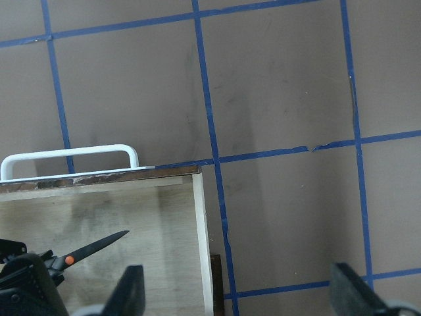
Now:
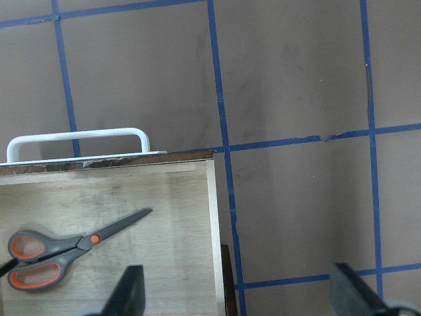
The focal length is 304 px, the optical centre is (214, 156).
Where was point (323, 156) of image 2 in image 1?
[311, 166]
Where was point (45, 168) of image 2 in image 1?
[37, 186]
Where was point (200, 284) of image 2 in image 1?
[190, 294]
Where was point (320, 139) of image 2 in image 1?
[307, 149]
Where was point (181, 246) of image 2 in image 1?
[171, 258]
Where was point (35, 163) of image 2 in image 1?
[27, 180]
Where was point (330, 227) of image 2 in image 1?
[320, 235]
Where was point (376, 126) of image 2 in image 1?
[362, 136]
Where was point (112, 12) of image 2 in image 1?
[103, 32]
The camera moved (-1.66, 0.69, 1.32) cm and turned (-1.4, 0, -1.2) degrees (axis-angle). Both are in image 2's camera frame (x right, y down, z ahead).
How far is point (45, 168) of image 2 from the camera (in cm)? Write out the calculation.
Match in image 1: (37, 186)
Lens distortion: small
With the camera's turn undone = (37, 186) rotated by (1.4, 0, 1.2) degrees = (37, 175)
Disparity in x = 37 - 45 = -8 px, too small to triangulate
Depth by eye ~ 32.7 cm
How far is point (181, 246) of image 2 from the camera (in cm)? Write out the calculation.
Match in image 1: (171, 258)
Lens distortion: small
With the camera's turn undone = (171, 258) rotated by (1.4, 0, 1.2) degrees = (169, 249)
Disparity in x = 169 - 181 = -12 px
Pixels from centre = 169 - 214 = -45 px
Depth = (focal length * move right - pixels from centre * move ahead) / disparity = (304 * (-1.66) - (-45) * 1.32) / (-12) = (-504.64 - (-59.4)) / (-12) = -445.24 / (-12) = 37.1 cm
